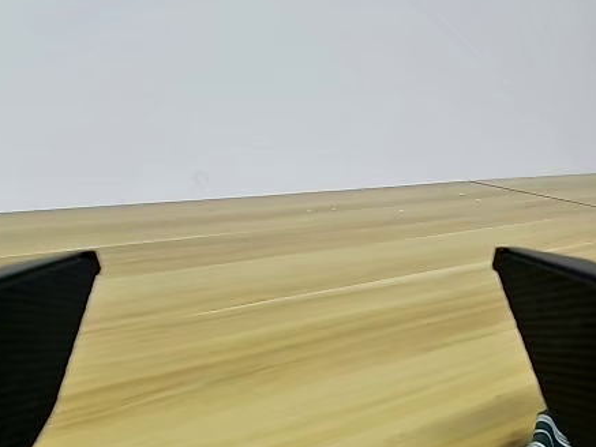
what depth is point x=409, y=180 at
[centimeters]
Depth: 84.9 centimeters.
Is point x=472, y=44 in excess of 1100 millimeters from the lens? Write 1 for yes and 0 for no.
0
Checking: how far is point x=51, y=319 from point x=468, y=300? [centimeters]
Around 42.5 centimeters, point to point.
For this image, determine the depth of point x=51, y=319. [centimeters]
About 6.4 centimeters from the camera.
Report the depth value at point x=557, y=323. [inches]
Around 2.7 inches.
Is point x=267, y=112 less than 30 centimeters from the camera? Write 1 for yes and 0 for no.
0
